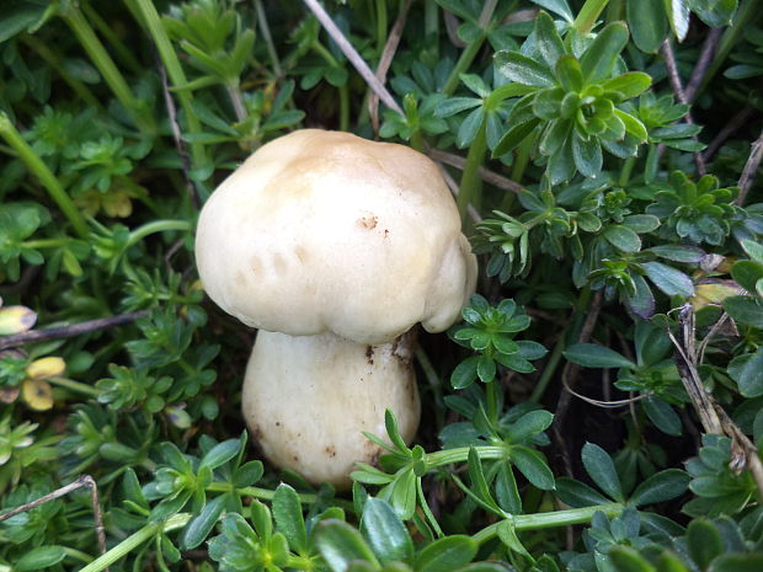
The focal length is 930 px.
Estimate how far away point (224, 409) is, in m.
0.242
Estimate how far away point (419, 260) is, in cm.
18.9
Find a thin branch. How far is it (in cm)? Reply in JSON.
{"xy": [708, 401], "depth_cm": 17.8}
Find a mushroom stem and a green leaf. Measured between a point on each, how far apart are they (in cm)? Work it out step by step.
Mushroom stem: pixel (327, 400), depth ≈ 21.2 cm
Green leaf: pixel (597, 357), depth ≈ 20.1 cm
Difference across the image ≈ 6.0 cm
Depth difference = 21.2 - 20.1 = 1.1 cm
Straight-line distance = √(difference across the image² + depth difference²) = √(6.0² + 1.1²) = 6.1 cm
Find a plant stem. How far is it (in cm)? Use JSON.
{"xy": [550, 519], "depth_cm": 18.2}
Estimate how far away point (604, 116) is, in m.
0.172
